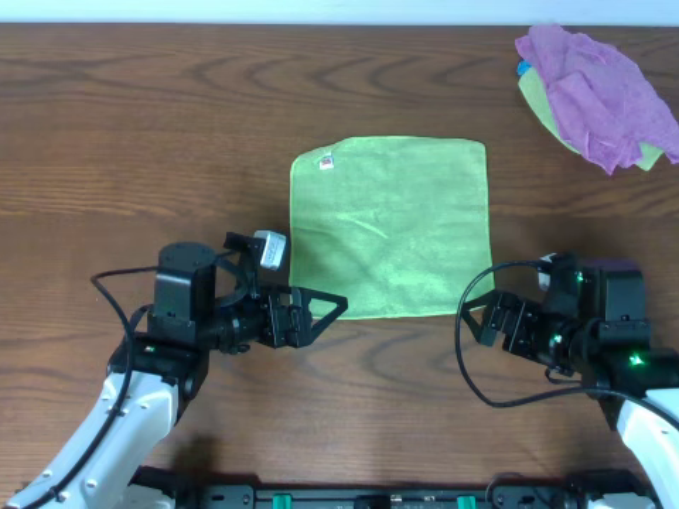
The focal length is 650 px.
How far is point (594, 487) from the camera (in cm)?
68.4
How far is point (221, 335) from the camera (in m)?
0.70
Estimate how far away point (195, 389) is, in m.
0.64
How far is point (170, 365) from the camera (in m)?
0.61
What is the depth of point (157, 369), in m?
0.60
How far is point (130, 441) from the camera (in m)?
0.53
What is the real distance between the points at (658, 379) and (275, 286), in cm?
44.7
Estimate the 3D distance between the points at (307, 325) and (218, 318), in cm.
9.8
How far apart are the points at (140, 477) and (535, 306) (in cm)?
47.1
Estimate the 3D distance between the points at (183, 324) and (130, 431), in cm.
13.9
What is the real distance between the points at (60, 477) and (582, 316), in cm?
50.3
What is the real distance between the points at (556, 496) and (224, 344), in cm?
40.8
